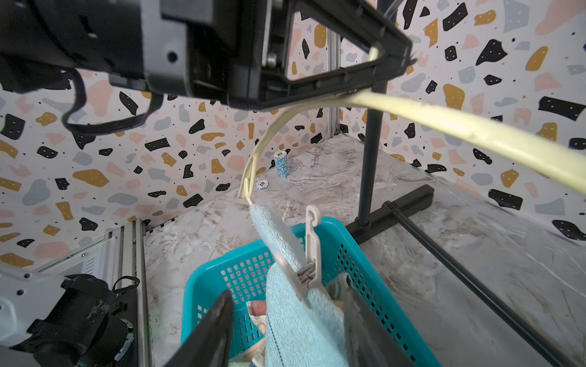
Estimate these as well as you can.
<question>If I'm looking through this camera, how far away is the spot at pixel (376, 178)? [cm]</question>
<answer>56.7 centimetres</answer>
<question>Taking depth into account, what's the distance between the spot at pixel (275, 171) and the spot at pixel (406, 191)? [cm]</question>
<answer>37.5 centimetres</answer>
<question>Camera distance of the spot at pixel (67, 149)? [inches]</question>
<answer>17.6 inches</answer>
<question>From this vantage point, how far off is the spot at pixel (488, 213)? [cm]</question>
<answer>43.9 centimetres</answer>
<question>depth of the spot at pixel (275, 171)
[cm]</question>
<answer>66.1 centimetres</answer>
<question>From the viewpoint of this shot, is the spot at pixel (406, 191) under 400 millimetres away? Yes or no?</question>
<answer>No</answer>
